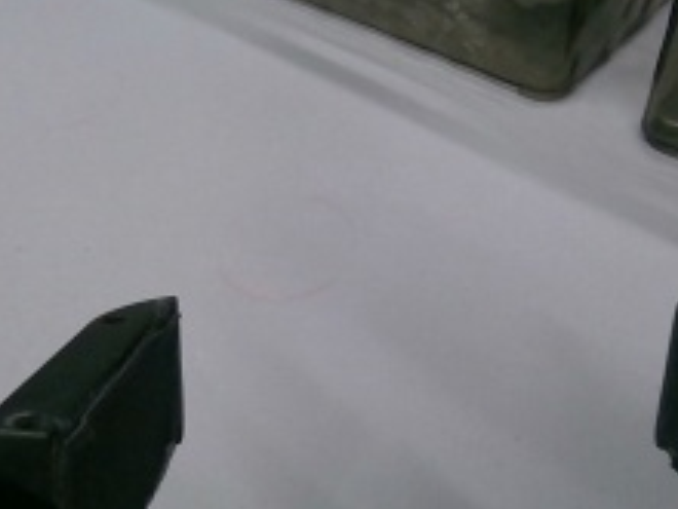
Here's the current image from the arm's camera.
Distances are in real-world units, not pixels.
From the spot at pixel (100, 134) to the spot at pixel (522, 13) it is 146 mm.
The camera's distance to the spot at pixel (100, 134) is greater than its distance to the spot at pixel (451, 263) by 60 mm.
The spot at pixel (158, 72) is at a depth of 257 mm.
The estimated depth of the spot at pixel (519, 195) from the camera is 191 mm.
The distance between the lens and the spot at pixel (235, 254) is 191 mm.
